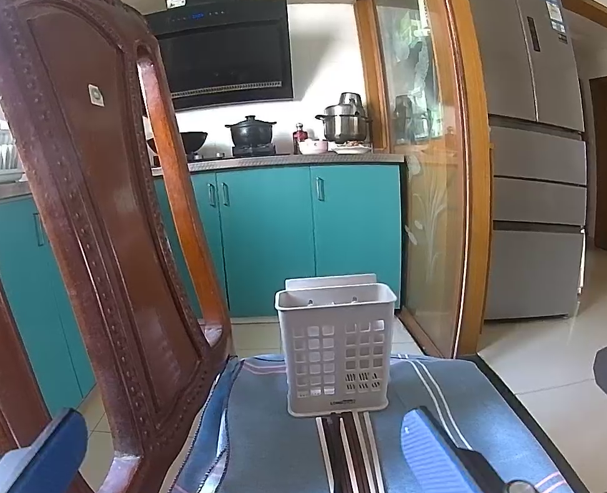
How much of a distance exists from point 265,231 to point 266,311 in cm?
37.7

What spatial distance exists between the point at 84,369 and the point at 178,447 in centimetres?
97.9

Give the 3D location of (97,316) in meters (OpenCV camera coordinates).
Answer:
(-0.152, 0.049, 0.251)

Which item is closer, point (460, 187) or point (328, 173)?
point (460, 187)

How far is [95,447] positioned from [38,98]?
1.07m

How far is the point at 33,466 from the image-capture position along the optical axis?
65mm

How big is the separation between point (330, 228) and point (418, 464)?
1.62 metres

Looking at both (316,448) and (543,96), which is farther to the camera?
(543,96)

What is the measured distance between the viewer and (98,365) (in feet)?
0.83

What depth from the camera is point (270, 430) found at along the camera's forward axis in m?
0.41

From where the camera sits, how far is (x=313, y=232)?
1711 mm

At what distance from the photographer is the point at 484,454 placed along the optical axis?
340mm

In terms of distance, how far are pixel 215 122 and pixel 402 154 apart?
101.5 cm

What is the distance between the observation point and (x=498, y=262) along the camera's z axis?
160.5 centimetres

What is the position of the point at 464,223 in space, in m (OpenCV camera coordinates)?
(0.504, -0.083, 1.123)

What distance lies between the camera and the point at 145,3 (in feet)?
5.35

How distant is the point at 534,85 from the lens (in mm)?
1458

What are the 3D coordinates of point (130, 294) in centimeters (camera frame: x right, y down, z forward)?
(-14.7, 3.8, 30.2)

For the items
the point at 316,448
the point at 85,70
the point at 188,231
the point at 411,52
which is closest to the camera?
the point at 85,70

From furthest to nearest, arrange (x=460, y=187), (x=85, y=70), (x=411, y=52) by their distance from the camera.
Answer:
(x=411, y=52)
(x=460, y=187)
(x=85, y=70)

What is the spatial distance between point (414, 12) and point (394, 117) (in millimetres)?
578

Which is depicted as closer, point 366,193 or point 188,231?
point 188,231

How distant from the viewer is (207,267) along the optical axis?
501 millimetres
